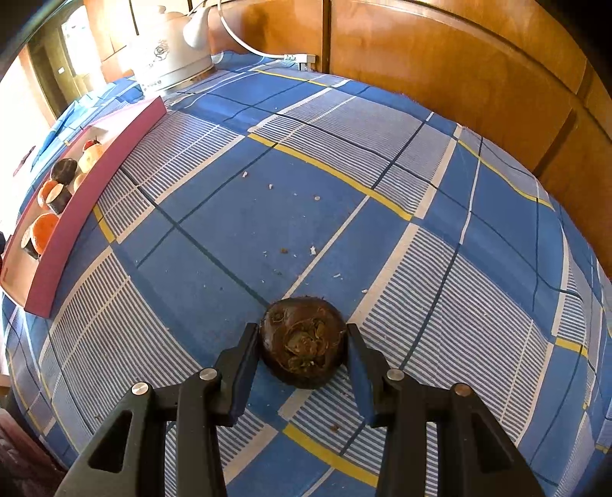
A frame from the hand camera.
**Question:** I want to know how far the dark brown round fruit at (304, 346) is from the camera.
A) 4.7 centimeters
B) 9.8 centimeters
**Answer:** B

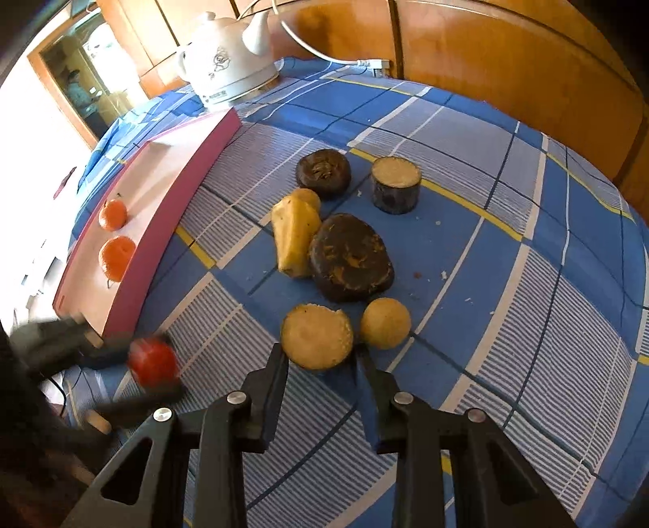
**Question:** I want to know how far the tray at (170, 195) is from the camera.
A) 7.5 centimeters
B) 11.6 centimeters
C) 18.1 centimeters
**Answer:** C

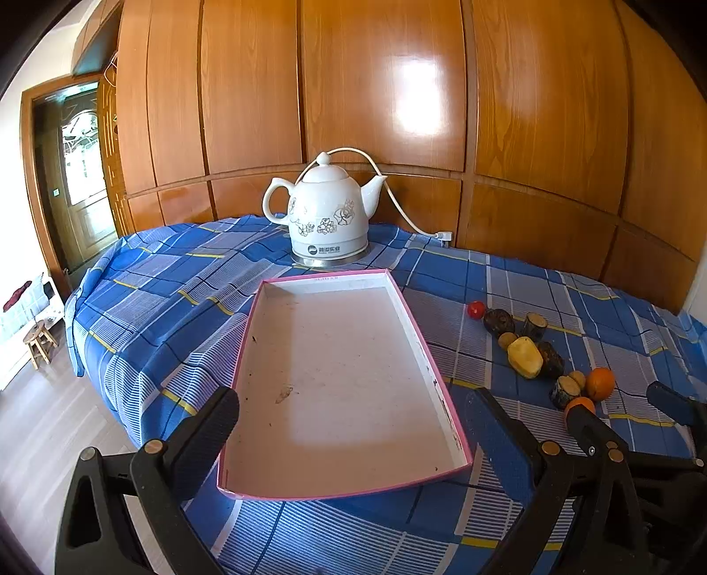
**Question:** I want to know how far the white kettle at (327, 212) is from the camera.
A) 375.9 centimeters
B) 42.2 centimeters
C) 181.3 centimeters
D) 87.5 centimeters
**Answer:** B

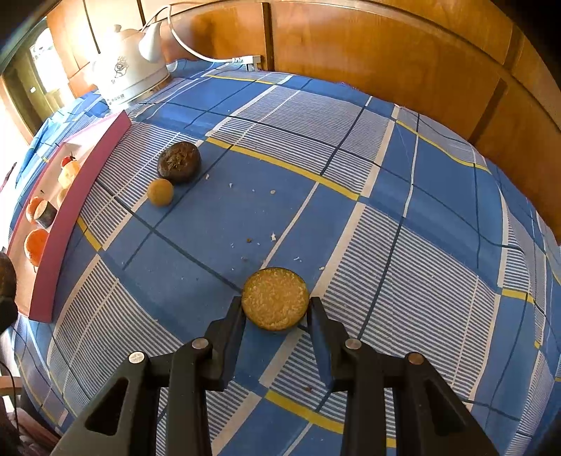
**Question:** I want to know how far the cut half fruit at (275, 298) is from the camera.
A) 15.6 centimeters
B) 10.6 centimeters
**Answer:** B

